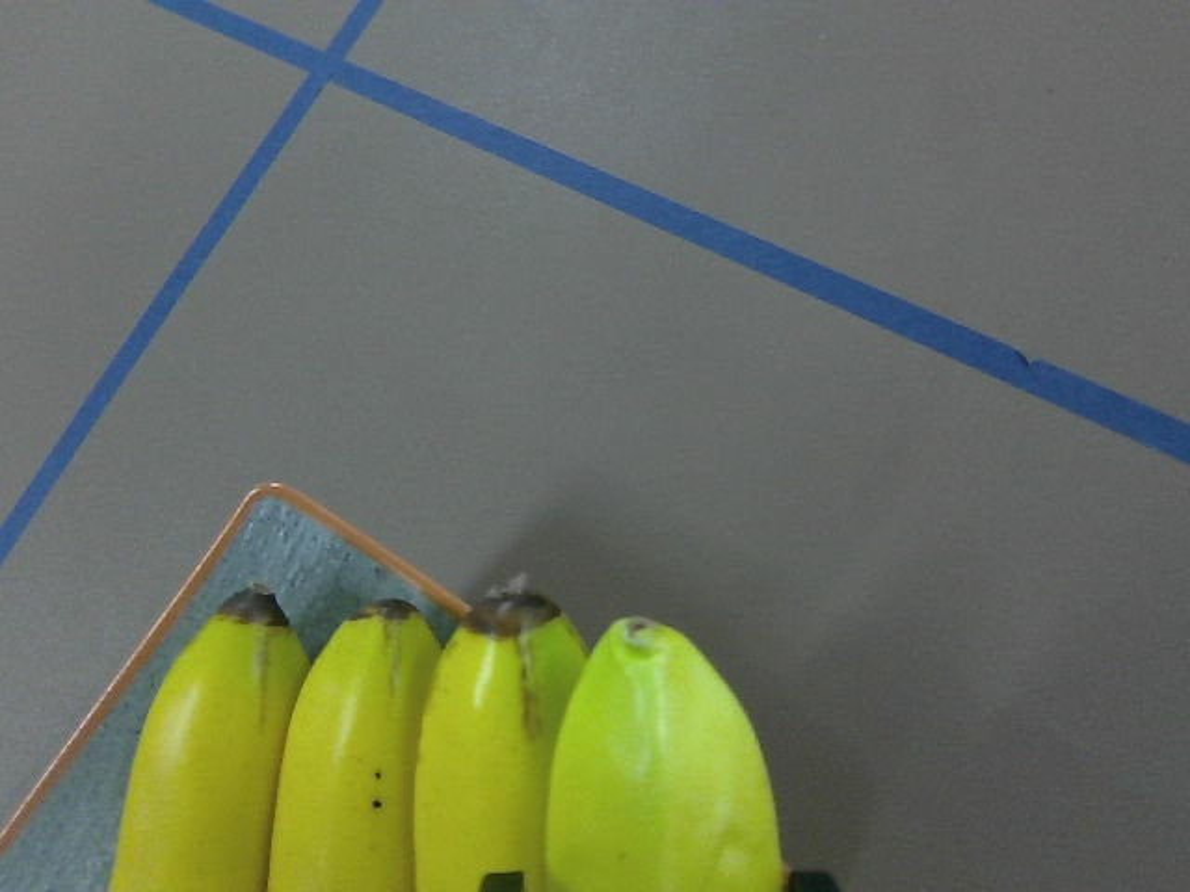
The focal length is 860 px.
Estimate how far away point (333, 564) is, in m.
0.211
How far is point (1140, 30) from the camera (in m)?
0.254
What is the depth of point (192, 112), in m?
0.348
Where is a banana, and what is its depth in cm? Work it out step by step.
Pixel: (196, 818)
Opposite edges: (143, 730), (278, 756)
Apparent size = √((278 − 143)² + (756 − 730)²) = 137 px
Physical size ≈ 2.9 cm
Depth = focal length × physical size / apparent size = 860 × 2.9 / 137 = 18.2 cm
